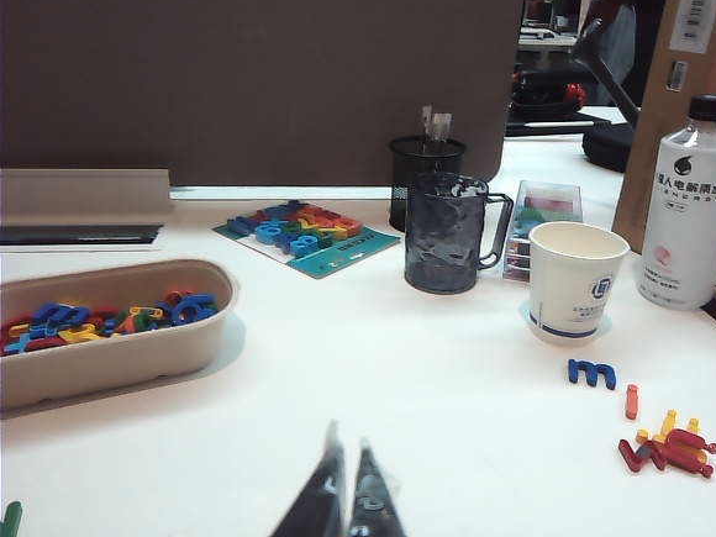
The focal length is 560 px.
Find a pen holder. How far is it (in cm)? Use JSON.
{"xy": [417, 154], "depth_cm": 62.5}
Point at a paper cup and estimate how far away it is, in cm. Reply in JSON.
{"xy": [577, 258], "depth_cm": 41.5}
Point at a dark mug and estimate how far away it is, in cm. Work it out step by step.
Position in the image: (446, 212)
Edge pixels: (439, 293), (466, 177)
Apparent span = sqrt((466 - 439)^2 + (293 - 177)^2) = 119 px
Actual span ≈ 11.3 cm
Depth = focal length * actual span / apparent span = 560 * 11.3 / 119 = 53.2 cm
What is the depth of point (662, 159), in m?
0.492
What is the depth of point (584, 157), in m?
0.996
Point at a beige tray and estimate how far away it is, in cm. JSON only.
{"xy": [119, 361], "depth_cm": 36.7}
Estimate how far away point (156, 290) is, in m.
0.457
